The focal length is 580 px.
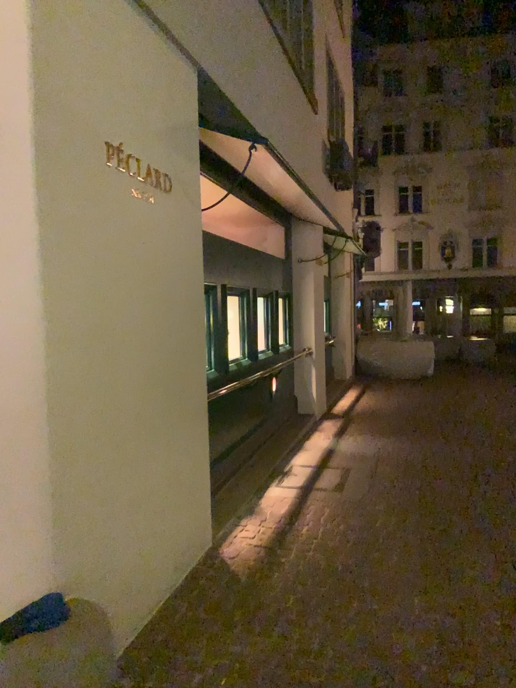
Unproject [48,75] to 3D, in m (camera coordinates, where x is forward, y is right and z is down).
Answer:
(2.08, -0.75, -0.94)

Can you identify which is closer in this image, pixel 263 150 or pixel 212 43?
pixel 212 43

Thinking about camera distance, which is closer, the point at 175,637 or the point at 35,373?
the point at 35,373

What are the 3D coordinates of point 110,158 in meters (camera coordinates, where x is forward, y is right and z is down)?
(2.52, -0.64, -0.78)

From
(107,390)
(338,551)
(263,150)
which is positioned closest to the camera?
(107,390)

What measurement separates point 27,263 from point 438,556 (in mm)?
3020

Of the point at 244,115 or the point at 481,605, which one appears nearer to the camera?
the point at 481,605

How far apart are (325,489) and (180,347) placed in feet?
6.82

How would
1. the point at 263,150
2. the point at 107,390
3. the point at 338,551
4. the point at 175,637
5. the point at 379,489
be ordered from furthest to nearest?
the point at 379,489 > the point at 263,150 > the point at 338,551 > the point at 175,637 > the point at 107,390

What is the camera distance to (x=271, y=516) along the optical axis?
4195 millimetres

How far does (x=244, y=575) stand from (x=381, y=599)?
30.4 inches

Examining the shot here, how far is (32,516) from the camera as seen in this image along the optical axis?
6.98 ft

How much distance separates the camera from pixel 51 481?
209cm

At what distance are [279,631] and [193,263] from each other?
6.81ft

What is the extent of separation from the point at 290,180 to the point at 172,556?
3.01 m

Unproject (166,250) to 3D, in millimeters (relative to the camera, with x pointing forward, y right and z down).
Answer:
(3156, -495, -474)

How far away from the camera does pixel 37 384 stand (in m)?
2.12

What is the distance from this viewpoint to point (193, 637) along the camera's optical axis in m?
2.69

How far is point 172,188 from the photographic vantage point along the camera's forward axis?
324 cm

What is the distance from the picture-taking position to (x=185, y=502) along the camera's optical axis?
11.1 feet

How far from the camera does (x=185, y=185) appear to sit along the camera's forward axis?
344 centimetres

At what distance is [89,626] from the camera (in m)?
1.99

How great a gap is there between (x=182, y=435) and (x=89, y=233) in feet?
4.65
